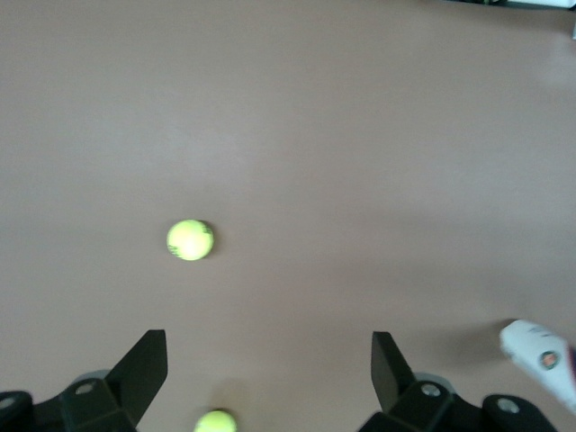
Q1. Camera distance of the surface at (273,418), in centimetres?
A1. 65.8 centimetres

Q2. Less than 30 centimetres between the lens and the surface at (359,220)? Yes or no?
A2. No

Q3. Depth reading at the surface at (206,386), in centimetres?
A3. 65.4 centimetres

